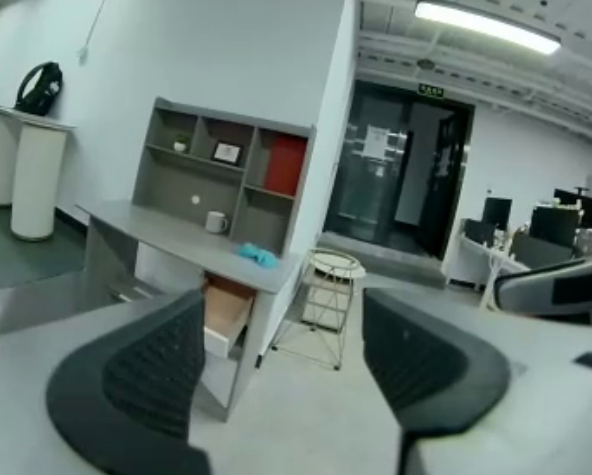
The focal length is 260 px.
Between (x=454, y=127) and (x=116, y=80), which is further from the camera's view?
(x=454, y=127)

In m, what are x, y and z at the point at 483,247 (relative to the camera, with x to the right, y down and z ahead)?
(2.162, 0.216, 2.751)

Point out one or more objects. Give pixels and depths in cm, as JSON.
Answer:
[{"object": "desk", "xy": [193, 240], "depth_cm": 110.8}]

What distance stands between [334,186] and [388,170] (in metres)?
0.847

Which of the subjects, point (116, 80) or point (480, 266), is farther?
point (480, 266)

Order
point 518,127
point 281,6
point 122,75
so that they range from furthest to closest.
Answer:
point 518,127 → point 122,75 → point 281,6

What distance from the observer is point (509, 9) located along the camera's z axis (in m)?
1.316

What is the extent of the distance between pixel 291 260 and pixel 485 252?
8.617 feet

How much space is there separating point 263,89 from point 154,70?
2.528ft

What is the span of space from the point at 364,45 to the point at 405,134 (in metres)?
1.586

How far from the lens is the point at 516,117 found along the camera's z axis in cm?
303.6

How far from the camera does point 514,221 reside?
3.387m

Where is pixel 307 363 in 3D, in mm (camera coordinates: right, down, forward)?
(71, 795, 1667)

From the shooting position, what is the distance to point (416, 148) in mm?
3798

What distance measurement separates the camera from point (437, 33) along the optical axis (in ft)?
5.793

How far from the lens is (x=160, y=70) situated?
1.259 m

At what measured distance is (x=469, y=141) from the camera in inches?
128.89

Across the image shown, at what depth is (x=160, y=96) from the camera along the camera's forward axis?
4.246 feet
